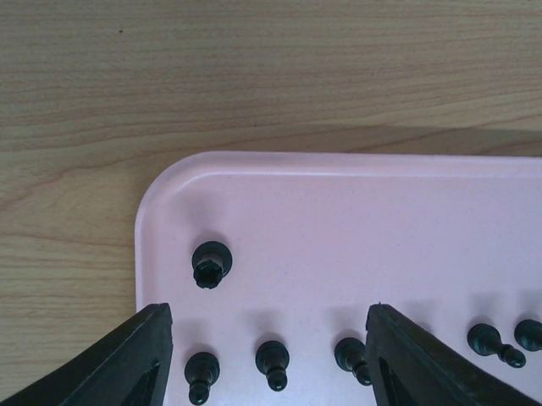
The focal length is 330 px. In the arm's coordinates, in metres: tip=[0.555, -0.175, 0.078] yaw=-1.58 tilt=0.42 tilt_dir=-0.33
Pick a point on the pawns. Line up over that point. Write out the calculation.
Pawns: at (273, 362)
Spot straight below the gripper: (252, 276)
Gap right in the image ≈ 0.008 m
Gap up in the image ≈ -0.036 m
Image right, in the arm's axes = (cos(yaw), sin(yaw)) = (cos(-1.58), sin(-1.58)) = (-0.009, -1.000)
Image up, in the arm's axes = (-sin(yaw), cos(yaw)) = (1.000, -0.009)
Move = gap right × image right + gap up × image up = 0.008 × (-0.009, -1.000) + (-0.036) × (1.000, -0.009) = (-0.036, -0.008) m
New position = tip + move = (0.555, -0.175) + (-0.036, -0.008) = (0.519, -0.183) m
Distance to move = √((-0.036)² + (-0.008)²) = 0.037 m
Lined up before moving (within 0.02 m)? 0.037 ≥ 0.02, so no
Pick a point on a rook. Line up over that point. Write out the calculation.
Rook: at (210, 264)
Spot straight below the gripper: (252, 276)
Gap right in the image ≈ -0.018 m
Gap up in the image ≈ 0.012 m
Image right, in the arm's axes = (cos(yaw), sin(yaw)) = (cos(-1.58), sin(-1.58)) = (-0.009, -1.000)
Image up, in the arm's axes = (-sin(yaw), cos(yaw)) = (1.000, -0.009)
Move = gap right × image right + gap up × image up = -0.018 × (-0.009, -1.000) + 0.012 × (1.000, -0.009) = (0.012, 0.018) m
New position = tip + move = (0.555, -0.175) + (0.012, 0.018) = (0.567, -0.157) m
Distance to move = √(0.012² + 0.018²) = 0.022 m
Lined up before moving (within 0.02 m)? 0.022 ≥ 0.02, so no
